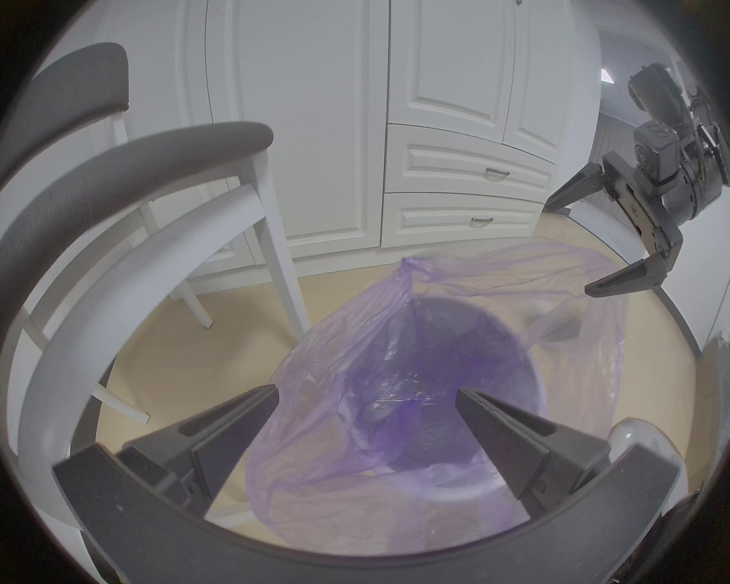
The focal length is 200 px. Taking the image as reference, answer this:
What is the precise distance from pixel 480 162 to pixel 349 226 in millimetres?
457

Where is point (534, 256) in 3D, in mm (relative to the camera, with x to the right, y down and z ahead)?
(864, -185, 802)

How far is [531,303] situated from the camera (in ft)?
1.847

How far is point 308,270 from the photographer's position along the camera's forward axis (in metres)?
0.641

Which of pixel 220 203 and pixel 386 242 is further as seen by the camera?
pixel 386 242

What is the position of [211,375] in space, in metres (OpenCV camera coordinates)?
(-0.376, 0.205, 0.389)

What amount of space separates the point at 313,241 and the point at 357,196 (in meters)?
0.183

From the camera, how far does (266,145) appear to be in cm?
13.3

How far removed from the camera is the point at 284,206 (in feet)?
1.550

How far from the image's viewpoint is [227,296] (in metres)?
0.586

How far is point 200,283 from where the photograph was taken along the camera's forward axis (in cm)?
55.5

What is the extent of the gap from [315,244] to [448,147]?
18.68 inches

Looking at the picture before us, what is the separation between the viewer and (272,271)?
0.242 meters

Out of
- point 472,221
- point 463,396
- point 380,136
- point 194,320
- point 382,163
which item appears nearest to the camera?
point 463,396

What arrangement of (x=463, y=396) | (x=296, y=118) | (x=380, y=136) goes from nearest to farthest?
(x=463, y=396)
(x=296, y=118)
(x=380, y=136)

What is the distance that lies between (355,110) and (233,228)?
0.420 meters

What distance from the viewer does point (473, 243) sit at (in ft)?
2.393

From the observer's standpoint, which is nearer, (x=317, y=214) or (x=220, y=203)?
(x=220, y=203)

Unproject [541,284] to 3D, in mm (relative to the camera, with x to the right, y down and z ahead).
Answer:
(734, -34, 646)

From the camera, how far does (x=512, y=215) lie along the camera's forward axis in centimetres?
66.5

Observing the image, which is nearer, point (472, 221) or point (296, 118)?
point (296, 118)

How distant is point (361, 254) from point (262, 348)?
1.365ft

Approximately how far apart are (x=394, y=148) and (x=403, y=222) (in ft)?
0.734
